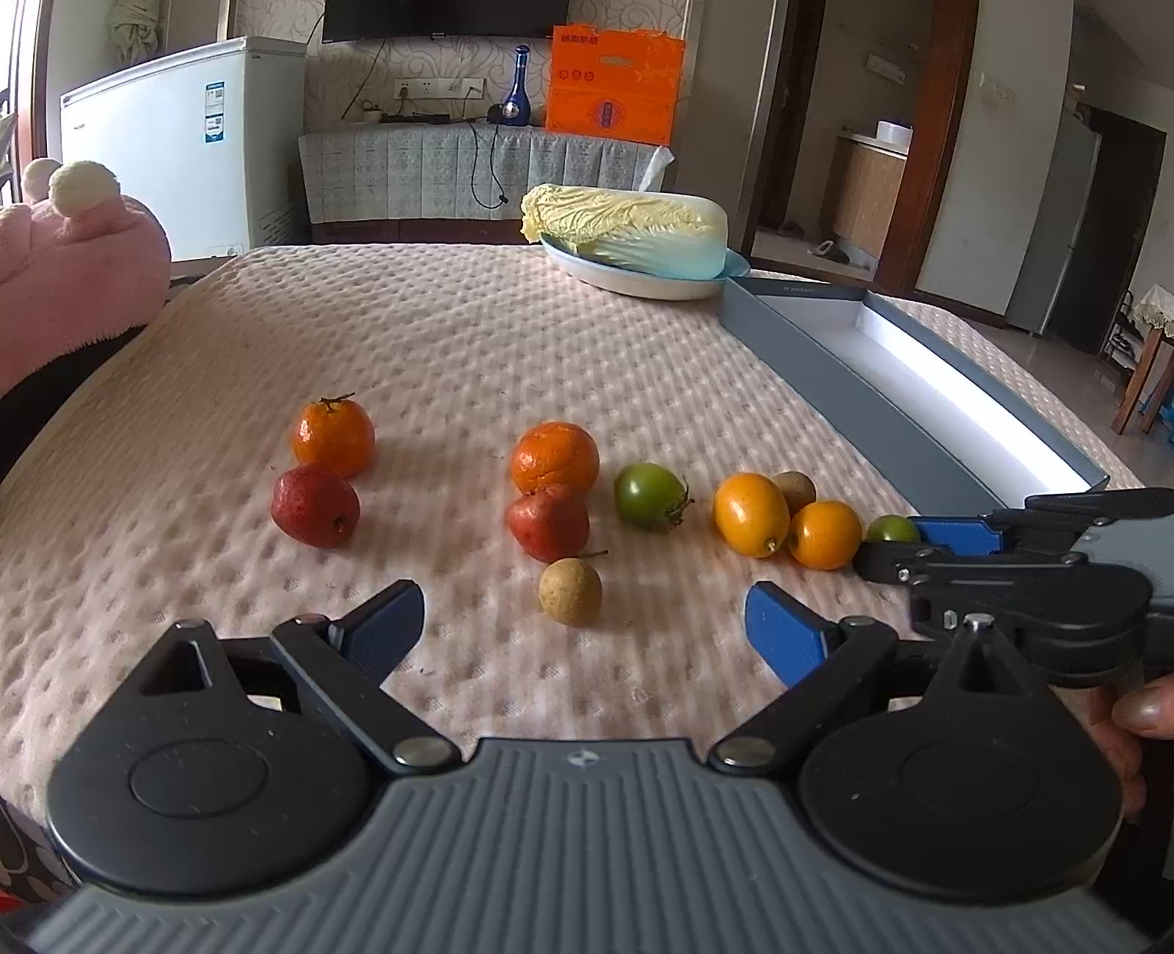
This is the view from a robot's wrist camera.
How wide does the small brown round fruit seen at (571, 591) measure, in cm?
2.3
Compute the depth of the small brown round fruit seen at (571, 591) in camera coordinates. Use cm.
18.7
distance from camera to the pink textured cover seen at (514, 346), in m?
0.368
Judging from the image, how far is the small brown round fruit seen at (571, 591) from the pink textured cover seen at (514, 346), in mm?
223
